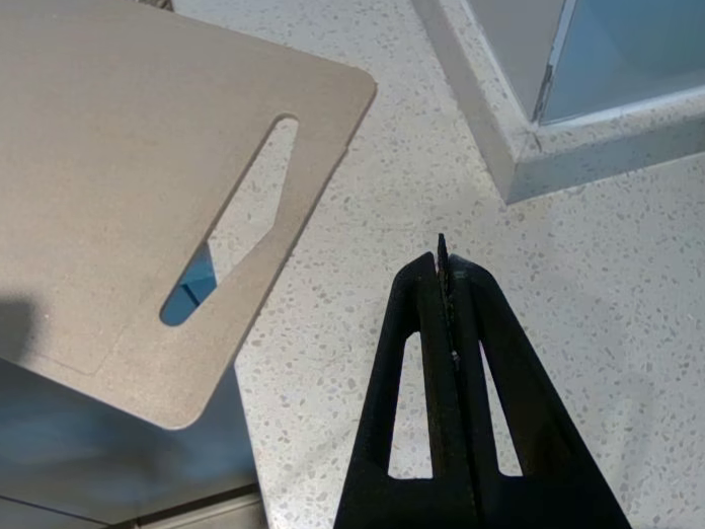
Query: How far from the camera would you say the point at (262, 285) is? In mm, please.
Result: The camera is separated from the point at (262, 285) by 357mm.
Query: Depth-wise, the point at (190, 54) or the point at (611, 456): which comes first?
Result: Checking the point at (190, 54) against the point at (611, 456), the one with less depth is the point at (611, 456).
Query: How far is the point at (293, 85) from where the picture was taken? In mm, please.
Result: The photo places the point at (293, 85) at a depth of 423mm.
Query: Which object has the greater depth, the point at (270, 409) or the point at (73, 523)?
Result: When the point at (270, 409) and the point at (73, 523) are compared by camera distance, the farther is the point at (73, 523).
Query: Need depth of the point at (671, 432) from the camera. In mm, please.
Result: The point at (671, 432) is at a depth of 313mm.
